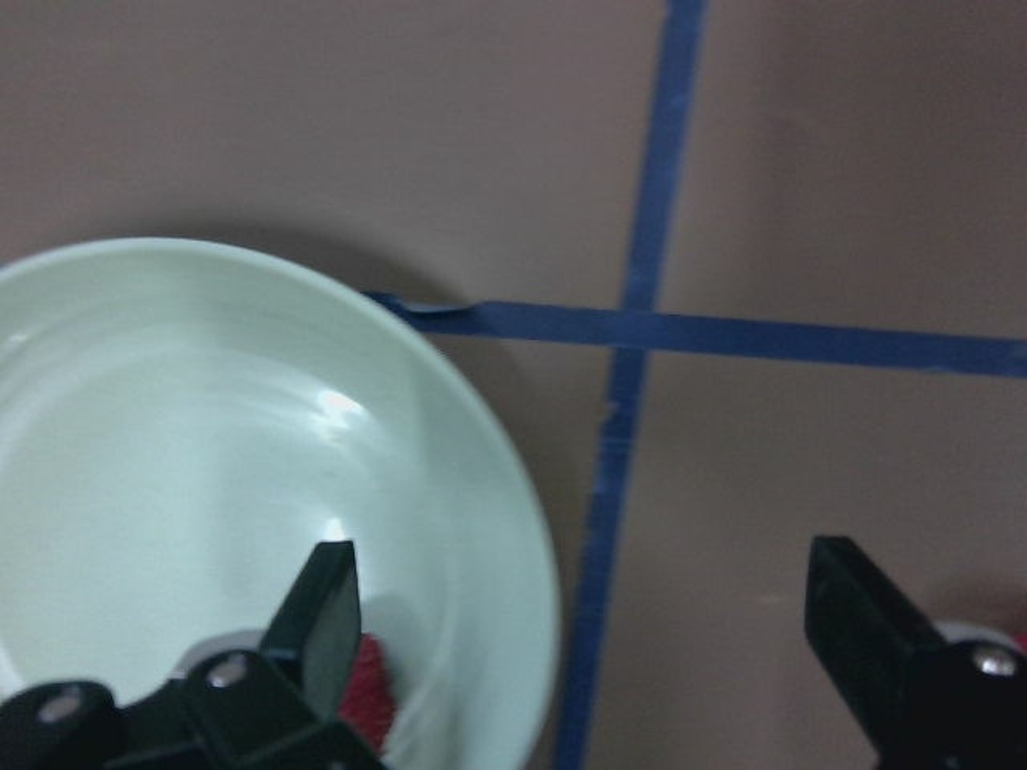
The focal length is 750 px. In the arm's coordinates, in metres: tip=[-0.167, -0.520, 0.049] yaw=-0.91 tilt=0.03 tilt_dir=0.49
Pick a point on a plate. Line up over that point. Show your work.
Plate: at (215, 413)
Spot straight below the gripper: (571, 495)
Offset right in the picture ~ -0.094 m
Offset up in the picture ~ 0.025 m
Picture right, in the arm's axes = (cos(yaw), sin(yaw)) = (cos(-0.91), sin(-0.91)) = (0.614, -0.790)
Picture up, in the arm's axes = (-sin(yaw), cos(yaw)) = (0.790, 0.614)
Move = offset right * picture right + offset up * picture up = -0.094 * (0.614, -0.790) + 0.025 * (0.790, 0.614) = (-0.038, 0.090) m
New position = tip + move = (-0.167, -0.520) + (-0.038, 0.090) = (-0.205, -0.430) m
Length of the move = sqrt((-0.038)**2 + 0.090**2) = 0.098 m
Already lined up (within 0.02 m)? 0.098 >= 0.02, so no
